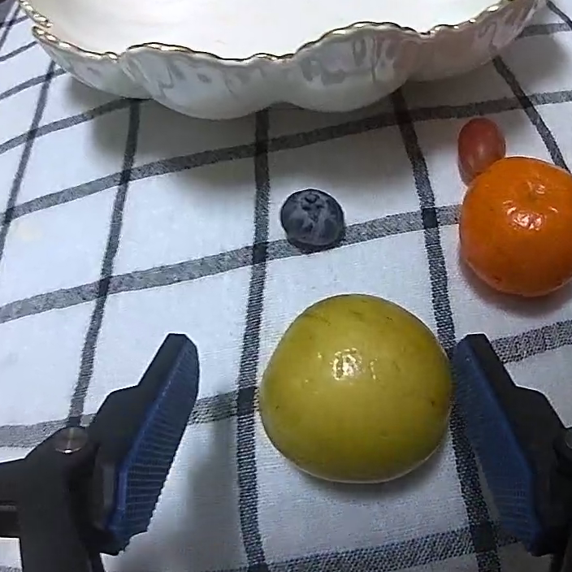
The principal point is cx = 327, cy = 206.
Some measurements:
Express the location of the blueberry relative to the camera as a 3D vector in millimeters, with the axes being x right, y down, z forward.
(-4, 1, 170)
